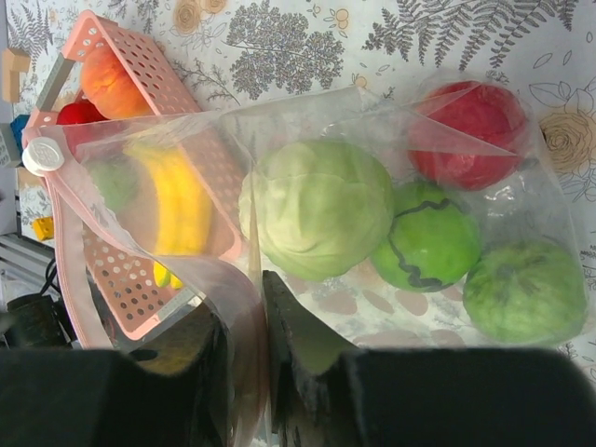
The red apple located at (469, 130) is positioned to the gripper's right.
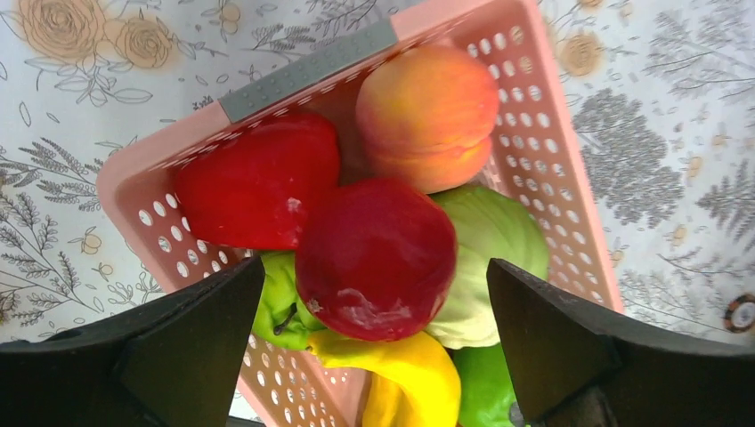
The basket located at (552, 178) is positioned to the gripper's right.
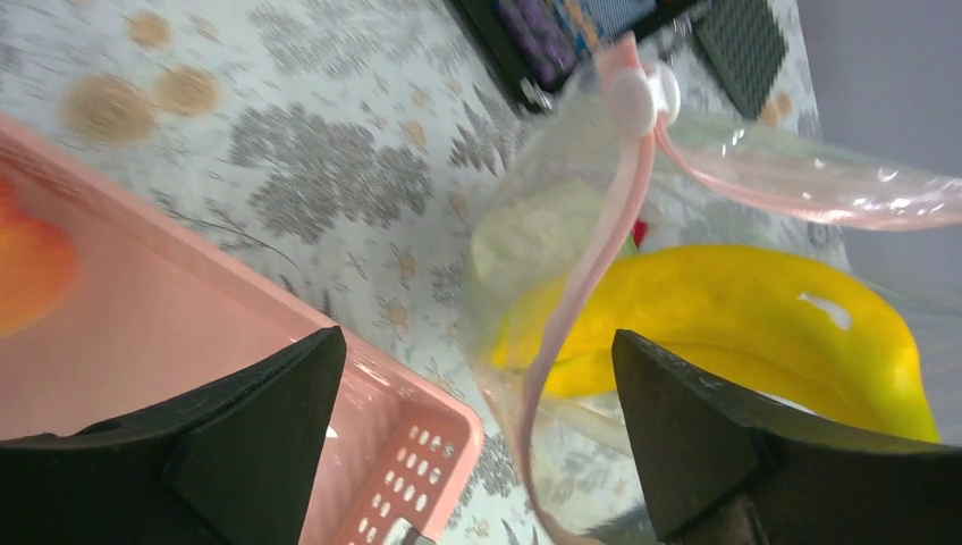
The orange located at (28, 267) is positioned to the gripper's left.
